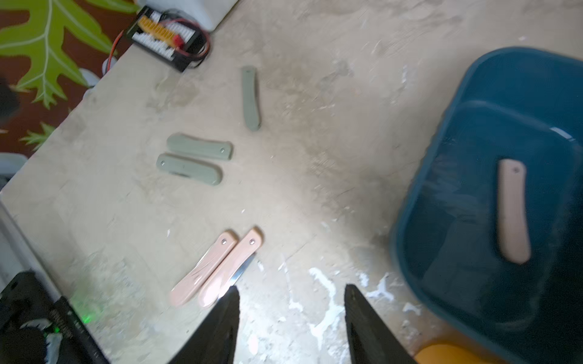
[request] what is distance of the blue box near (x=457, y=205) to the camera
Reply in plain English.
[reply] 8.8 inches or so.
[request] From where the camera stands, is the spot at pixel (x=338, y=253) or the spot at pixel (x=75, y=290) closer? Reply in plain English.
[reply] Should be the spot at pixel (x=338, y=253).
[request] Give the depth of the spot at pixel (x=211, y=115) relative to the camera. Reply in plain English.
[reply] I'd say 12.0 inches.
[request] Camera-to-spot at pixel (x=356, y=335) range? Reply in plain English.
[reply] 3.2 inches.
